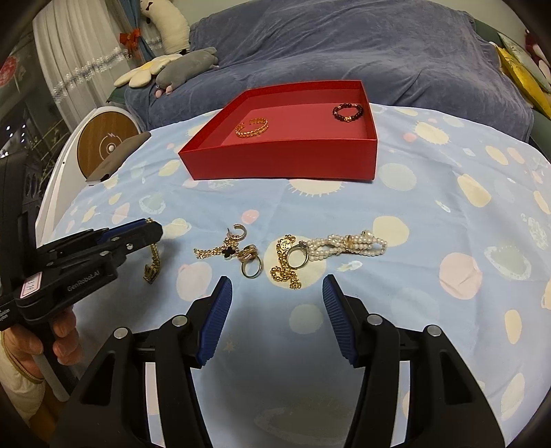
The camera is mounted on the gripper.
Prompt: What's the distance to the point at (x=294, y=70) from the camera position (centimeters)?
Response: Approx. 68.1 cm.

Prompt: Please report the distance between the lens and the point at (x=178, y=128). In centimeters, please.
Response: Approx. 44.9 cm.

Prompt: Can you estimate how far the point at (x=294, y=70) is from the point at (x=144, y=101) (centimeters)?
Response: Approx. 92.7 cm.

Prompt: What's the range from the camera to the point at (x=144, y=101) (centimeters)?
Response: Approx. 94.9 cm.

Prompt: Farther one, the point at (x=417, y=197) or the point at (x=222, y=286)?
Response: The point at (x=417, y=197).

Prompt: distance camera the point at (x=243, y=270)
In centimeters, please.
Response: Approx. 17.7 cm.

